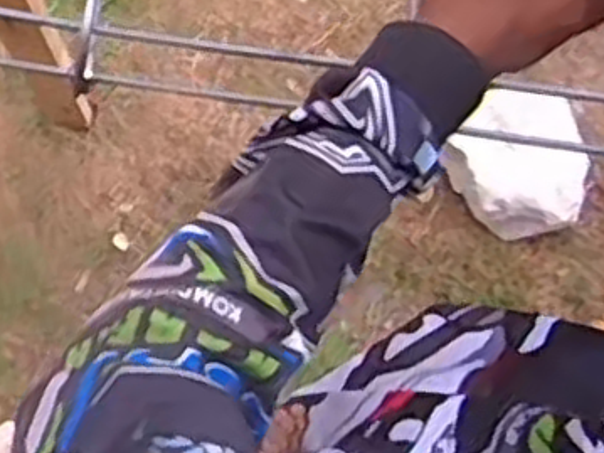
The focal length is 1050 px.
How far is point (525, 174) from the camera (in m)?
1.447
